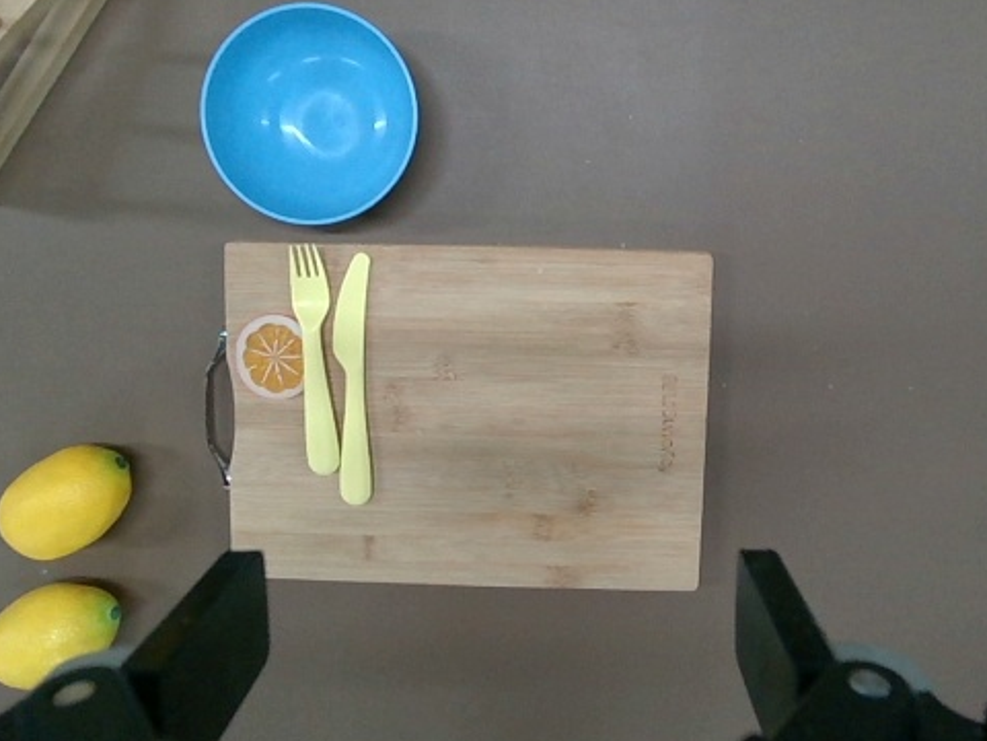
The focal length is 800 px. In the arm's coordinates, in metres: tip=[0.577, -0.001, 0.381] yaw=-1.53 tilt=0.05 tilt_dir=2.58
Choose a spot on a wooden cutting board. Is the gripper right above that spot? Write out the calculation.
Wooden cutting board: pixel (539, 375)
Spot straight below the gripper: (554, 286)
Offset right in the picture ≈ -0.011 m
Offset up in the picture ≈ -0.061 m
Picture right, in the arm's axes = (cos(yaw), sin(yaw)) = (cos(-1.53), sin(-1.53)) = (0.041, -0.999)
Picture up, in the arm's axes = (-sin(yaw), cos(yaw)) = (0.999, 0.041)
Move = offset right · picture right + offset up · picture up = -0.011 · (0.041, -0.999) + (-0.061) · (0.999, 0.041) = (-0.061, 0.008) m
Goal = tip + move = (0.577, -0.001) + (-0.061, 0.008) = (0.516, 0.007) m
Distance to move = √((-0.061)² + 0.008²) = 0.062 m
Lined up (within 0.02 m)? 0.062 ≥ 0.02, so no
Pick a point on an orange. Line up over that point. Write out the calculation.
Orange: pixel (270, 355)
Spot straight below the gripper: (554, 286)
Offset right in the picture ≈ -0.195 m
Offset up in the picture ≈ -0.042 m
Picture right, in the arm's axes = (cos(yaw), sin(yaw)) = (cos(-1.53), sin(-1.53)) = (0.041, -0.999)
Picture up, in the arm's axes = (-sin(yaw), cos(yaw)) = (0.999, 0.041)
Move = offset right · picture right + offset up · picture up = -0.195 · (0.041, -0.999) + (-0.042) · (0.999, 0.041) = (-0.050, 0.193) m
Goal = tip + move = (0.577, -0.001) + (-0.050, 0.193) = (0.527, 0.192) m
Distance to move = √((-0.050)² + 0.193²) = 0.199 m
Lined up before the move (within 0.02 m)? 0.199 ≥ 0.02, so no
